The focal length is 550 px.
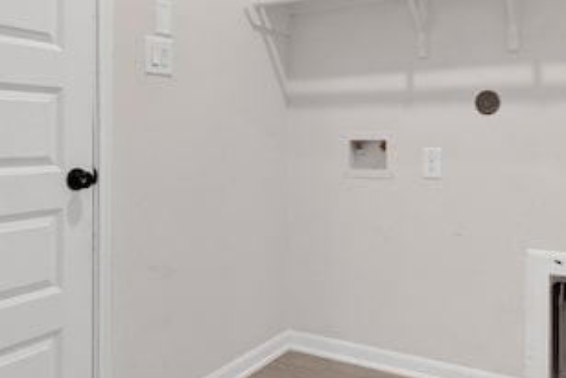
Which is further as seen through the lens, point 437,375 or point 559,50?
point 437,375

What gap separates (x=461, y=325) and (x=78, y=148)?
1.61 metres

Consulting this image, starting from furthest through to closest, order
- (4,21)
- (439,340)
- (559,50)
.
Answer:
(439,340)
(559,50)
(4,21)

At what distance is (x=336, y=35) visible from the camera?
2.43 metres

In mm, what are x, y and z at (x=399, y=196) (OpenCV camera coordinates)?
(503, 25, 2341)

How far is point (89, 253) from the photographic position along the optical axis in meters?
1.74

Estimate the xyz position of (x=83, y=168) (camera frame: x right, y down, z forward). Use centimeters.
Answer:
(-60, -7, 169)

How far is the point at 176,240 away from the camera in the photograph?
2042 mm

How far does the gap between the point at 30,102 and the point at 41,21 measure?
233mm

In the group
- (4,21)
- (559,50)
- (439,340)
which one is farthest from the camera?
(439,340)

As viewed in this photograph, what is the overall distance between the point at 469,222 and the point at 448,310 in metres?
0.38

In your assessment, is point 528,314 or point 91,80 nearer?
point 91,80

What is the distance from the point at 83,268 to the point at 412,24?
1558 mm

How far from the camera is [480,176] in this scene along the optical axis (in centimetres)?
214

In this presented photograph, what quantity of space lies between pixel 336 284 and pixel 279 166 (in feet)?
1.97

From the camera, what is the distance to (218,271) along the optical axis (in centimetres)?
226

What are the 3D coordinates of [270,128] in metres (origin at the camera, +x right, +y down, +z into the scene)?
(-0.06, -0.29, 2.49)

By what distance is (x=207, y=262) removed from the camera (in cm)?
220

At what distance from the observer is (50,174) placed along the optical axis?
5.29 feet

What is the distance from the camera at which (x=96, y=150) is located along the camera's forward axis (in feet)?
5.64

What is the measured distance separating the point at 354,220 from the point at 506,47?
3.21ft

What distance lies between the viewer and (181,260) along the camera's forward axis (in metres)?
2.08

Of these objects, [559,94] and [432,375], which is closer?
[559,94]
